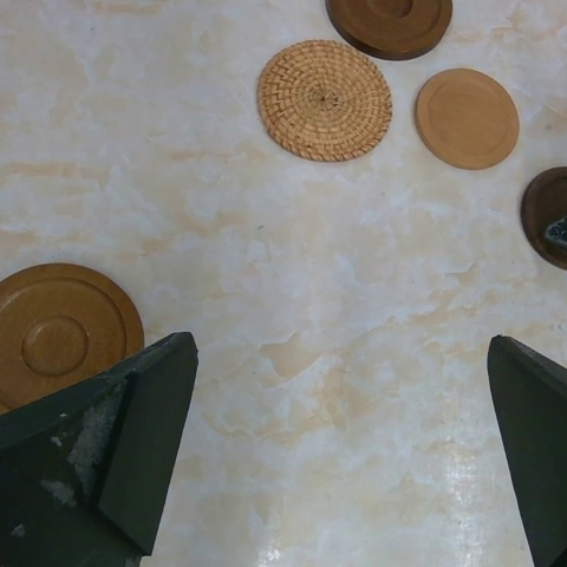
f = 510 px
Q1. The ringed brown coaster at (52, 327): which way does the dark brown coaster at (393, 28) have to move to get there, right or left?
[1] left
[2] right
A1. 1

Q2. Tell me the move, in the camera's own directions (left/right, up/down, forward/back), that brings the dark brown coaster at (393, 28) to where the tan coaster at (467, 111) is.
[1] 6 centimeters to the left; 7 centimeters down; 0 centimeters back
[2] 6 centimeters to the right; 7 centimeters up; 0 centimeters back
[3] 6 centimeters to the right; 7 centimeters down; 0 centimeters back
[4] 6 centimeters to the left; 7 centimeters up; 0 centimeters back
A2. 3

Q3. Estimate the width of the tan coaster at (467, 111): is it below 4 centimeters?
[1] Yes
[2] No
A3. 2

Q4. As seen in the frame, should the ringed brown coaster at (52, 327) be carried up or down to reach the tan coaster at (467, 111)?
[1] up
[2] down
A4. 1

